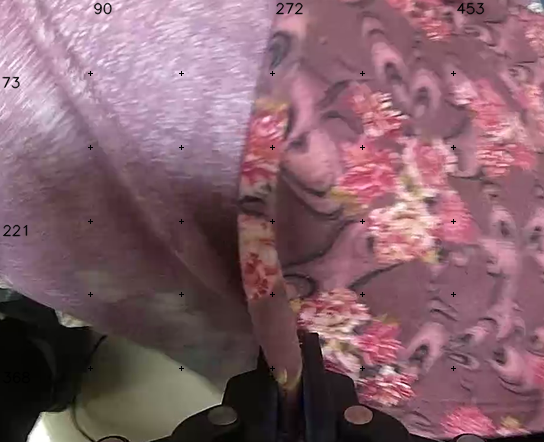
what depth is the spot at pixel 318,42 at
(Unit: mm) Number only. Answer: 104
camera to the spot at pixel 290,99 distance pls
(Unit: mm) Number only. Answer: 97
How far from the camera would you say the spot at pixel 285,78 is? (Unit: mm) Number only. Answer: 97
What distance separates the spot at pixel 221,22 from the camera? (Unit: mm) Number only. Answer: 92
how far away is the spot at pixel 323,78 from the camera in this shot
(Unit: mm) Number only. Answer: 104
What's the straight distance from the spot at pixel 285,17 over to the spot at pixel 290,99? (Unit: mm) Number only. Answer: 28
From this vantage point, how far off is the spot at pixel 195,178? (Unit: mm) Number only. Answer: 90
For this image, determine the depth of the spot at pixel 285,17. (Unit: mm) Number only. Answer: 99
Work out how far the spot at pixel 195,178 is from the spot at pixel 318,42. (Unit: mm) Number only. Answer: 58
